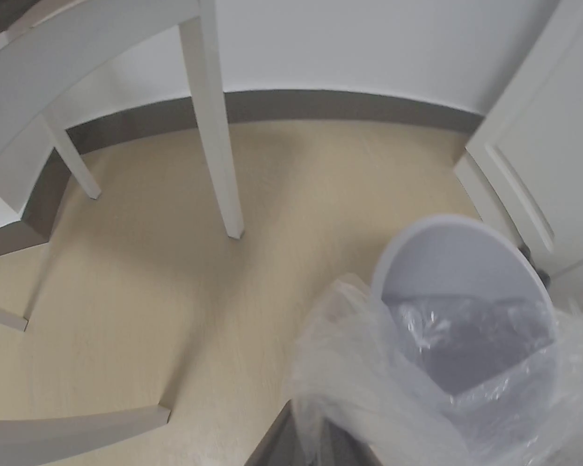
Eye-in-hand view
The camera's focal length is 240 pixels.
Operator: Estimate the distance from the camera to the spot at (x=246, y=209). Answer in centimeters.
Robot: 49.2
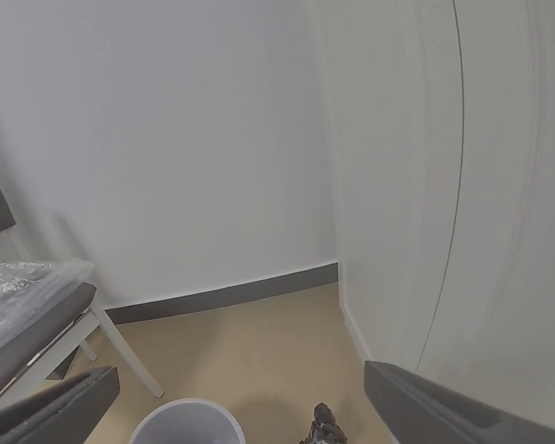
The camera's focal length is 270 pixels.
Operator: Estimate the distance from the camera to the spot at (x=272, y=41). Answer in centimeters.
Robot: 64.7
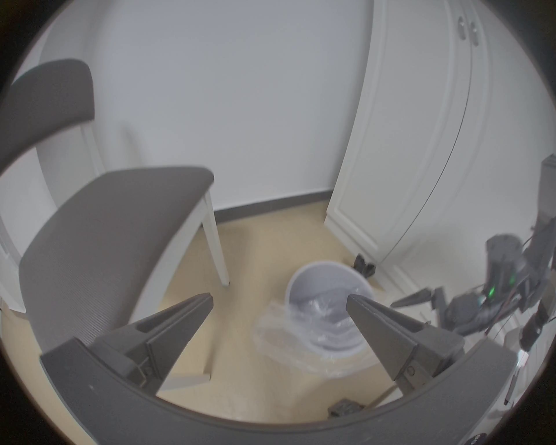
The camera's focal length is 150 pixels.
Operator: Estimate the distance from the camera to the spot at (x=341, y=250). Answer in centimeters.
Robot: 74.4
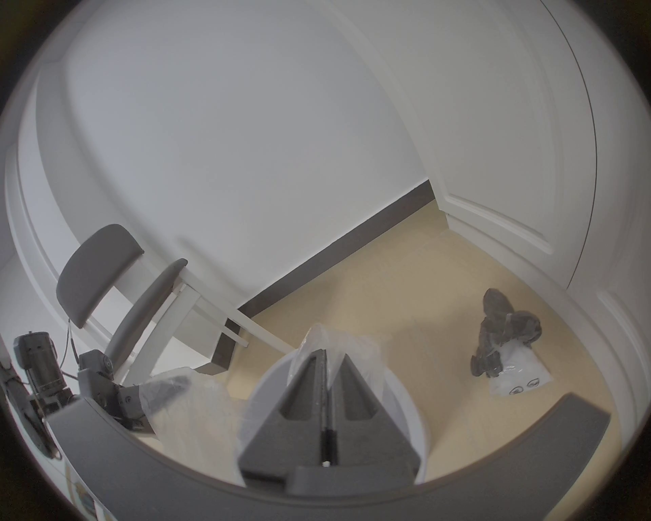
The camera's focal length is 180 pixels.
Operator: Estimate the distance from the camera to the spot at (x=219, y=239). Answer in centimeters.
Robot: 65.7
